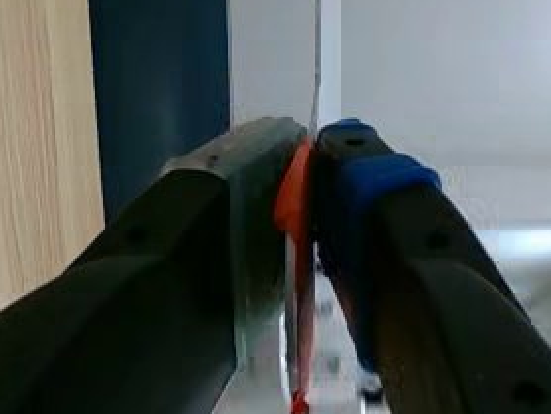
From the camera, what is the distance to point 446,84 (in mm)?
2096

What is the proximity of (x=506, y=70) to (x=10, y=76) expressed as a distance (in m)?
1.77

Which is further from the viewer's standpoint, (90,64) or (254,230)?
(90,64)

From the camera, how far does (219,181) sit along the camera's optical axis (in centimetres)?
10.1

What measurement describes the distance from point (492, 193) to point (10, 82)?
7.924 ft

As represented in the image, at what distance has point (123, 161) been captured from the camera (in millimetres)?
590

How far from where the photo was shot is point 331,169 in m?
0.11

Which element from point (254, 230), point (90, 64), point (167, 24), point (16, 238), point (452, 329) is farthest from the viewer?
point (167, 24)

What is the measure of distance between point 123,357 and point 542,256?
2.79m

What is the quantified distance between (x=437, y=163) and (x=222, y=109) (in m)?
2.12

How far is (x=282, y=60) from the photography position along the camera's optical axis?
2066mm

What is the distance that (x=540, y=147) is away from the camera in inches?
96.55

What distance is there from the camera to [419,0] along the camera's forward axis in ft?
5.67

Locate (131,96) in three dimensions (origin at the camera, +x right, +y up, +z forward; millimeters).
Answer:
(-103, 82, 579)

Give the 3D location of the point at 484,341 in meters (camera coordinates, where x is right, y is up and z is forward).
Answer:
(0.019, -0.012, 0.071)

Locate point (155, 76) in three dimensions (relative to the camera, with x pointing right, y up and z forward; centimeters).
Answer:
(-8.8, 9.8, 58.7)

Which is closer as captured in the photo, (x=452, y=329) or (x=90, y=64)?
(x=452, y=329)

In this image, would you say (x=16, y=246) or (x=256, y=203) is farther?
(x=16, y=246)

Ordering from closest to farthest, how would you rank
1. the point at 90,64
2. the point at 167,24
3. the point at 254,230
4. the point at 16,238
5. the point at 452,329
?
the point at 452,329 → the point at 254,230 → the point at 16,238 → the point at 90,64 → the point at 167,24

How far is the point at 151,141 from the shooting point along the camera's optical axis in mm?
601

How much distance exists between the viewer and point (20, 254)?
43.1 cm

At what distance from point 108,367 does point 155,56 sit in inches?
20.65
